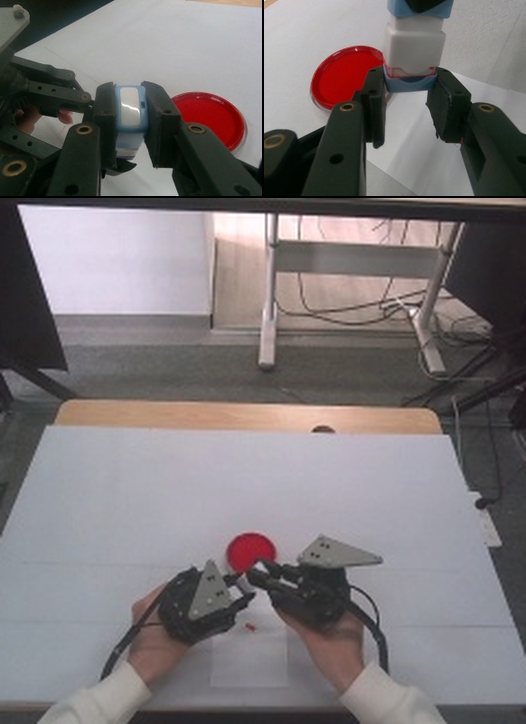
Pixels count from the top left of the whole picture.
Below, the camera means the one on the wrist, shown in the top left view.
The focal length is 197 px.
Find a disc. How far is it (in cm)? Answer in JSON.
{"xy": [208, 115], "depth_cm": 19.2}
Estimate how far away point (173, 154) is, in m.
0.076
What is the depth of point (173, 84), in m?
0.254
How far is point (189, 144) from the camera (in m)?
0.063
